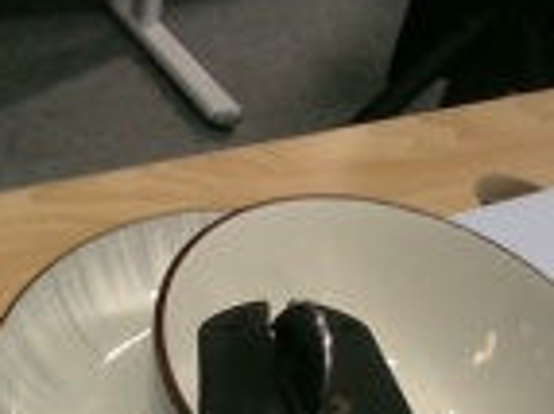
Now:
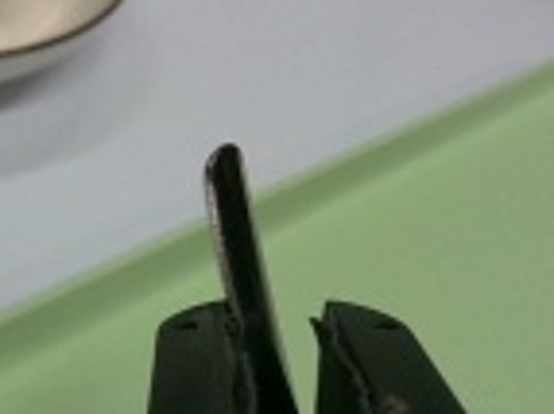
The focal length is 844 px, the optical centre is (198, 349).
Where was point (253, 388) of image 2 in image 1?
on the gripper
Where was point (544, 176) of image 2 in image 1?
out of view
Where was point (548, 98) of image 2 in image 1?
out of view
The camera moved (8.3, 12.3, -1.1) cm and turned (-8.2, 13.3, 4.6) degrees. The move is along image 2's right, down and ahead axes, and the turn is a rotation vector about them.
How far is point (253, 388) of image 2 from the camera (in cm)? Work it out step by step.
Same point in image 1: it moves with the camera, so can't triangulate
Depth by eye ≈ 10.0 cm
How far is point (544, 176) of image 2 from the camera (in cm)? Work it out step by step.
Same point in image 1: out of view, so can't triangulate
Depth by eye ≈ 31.8 cm
